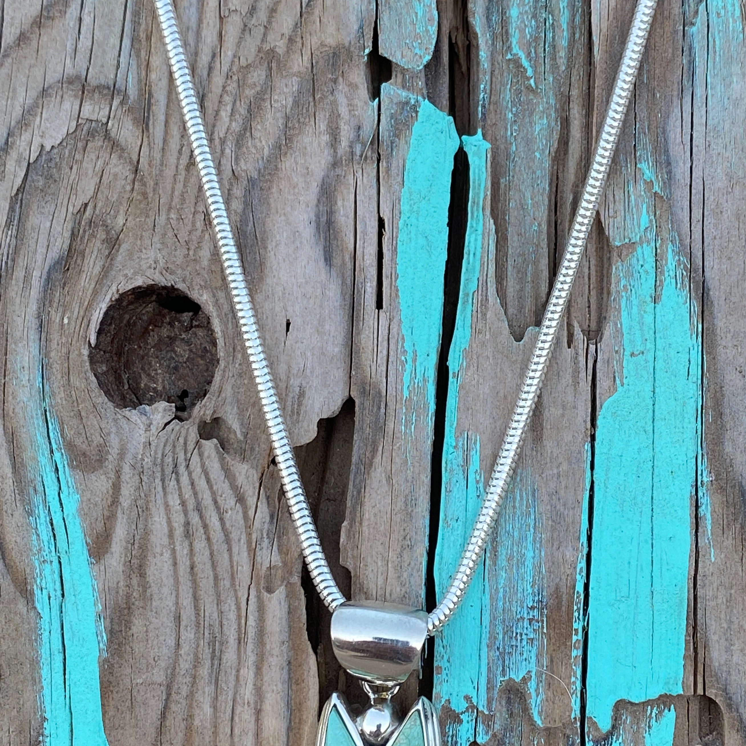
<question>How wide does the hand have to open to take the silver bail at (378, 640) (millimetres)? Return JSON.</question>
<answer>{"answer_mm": 12}</answer>
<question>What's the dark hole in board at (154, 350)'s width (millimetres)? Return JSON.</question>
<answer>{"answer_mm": 18}</answer>
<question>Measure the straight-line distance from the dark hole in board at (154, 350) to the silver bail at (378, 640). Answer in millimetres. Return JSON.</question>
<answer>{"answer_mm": 54}</answer>
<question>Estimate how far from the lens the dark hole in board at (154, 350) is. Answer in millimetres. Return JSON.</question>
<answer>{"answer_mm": 181}</answer>
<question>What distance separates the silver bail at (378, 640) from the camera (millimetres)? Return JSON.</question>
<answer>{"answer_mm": 160}</answer>
